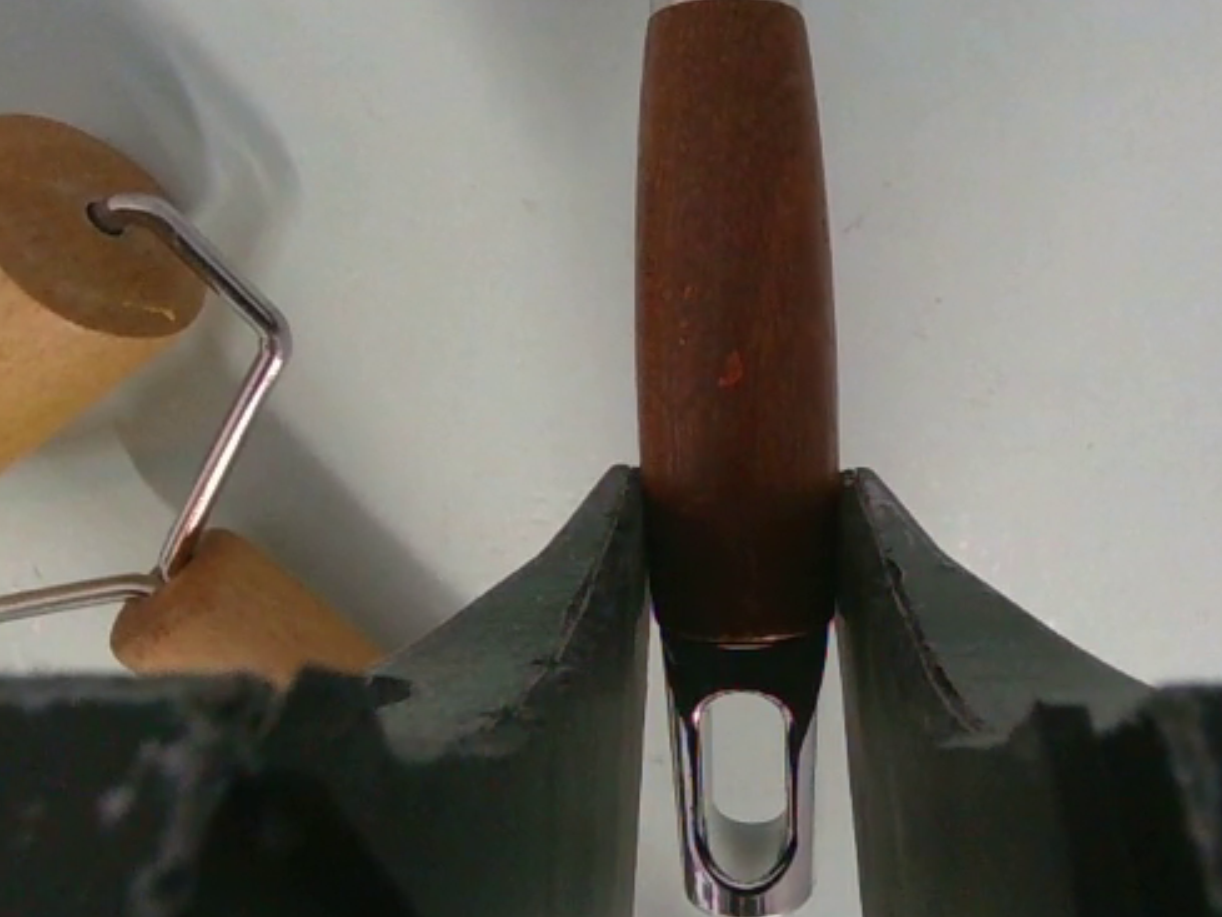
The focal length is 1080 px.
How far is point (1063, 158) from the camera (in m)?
0.179
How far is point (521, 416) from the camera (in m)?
0.201
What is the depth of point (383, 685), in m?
0.077
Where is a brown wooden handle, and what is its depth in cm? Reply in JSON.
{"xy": [735, 301], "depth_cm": 12.7}
